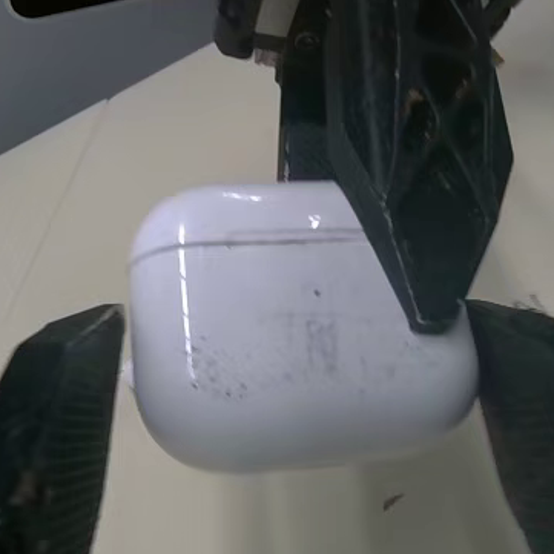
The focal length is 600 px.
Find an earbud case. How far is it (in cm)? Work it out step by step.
Location: (295, 324)
Endpoints: (292, 184), (310, 465)
Apparent size = √((310 − 292)² + (465 − 184)²) = 282 px
Physical size ≈ 4.1 cm
Depth = focal length × physical size / apparent size = 600 × 4.1 / 282 = 8.7 cm
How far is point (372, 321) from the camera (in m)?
0.085
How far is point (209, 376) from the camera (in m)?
0.080
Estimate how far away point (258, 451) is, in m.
0.083
